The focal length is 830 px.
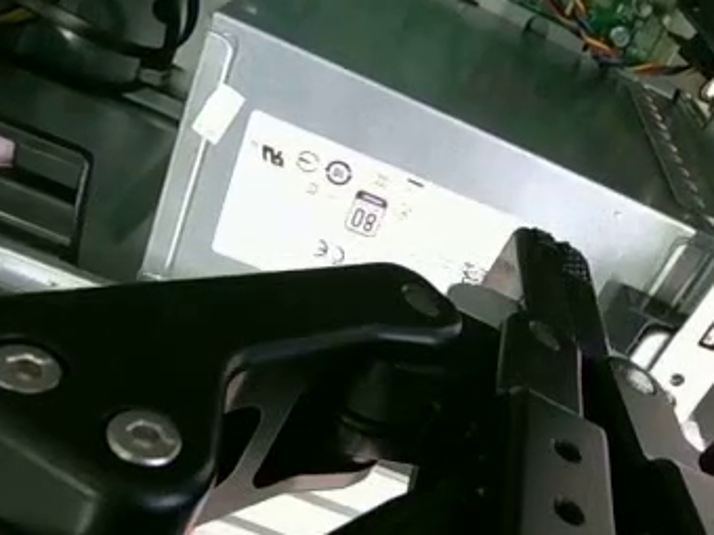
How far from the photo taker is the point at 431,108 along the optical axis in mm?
207

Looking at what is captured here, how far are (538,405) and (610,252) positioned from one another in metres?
0.128

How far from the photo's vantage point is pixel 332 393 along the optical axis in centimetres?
10.8

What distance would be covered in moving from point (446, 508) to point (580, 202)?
5.45 inches

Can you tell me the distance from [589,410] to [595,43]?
238 millimetres

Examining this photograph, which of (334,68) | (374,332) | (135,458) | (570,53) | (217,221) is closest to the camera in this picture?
(135,458)

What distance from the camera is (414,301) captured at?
117mm

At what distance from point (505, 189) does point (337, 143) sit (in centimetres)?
4.4

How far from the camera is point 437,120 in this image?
8.16 inches

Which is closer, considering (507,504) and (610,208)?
(507,504)

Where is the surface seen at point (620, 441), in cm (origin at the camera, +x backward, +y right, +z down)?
(-10.7, 3.6, 2.3)

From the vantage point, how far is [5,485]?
0.242 ft

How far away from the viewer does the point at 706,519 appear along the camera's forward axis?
0.284 feet

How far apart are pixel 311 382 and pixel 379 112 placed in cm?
11.8

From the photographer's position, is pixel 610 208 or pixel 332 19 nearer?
pixel 610 208

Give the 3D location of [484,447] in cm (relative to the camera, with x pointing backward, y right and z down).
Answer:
(-10.0, 1.6, 2.2)

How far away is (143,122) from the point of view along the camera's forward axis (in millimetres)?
371

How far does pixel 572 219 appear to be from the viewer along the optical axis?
0.213 meters

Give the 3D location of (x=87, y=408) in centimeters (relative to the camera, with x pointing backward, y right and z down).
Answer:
(-7.8, -2.4, 1.3)

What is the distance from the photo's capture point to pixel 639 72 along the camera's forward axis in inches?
12.73

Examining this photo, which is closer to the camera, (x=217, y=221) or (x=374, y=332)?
(x=374, y=332)

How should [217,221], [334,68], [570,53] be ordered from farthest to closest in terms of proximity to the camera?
[570,53] → [217,221] → [334,68]

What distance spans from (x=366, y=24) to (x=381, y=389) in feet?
0.531
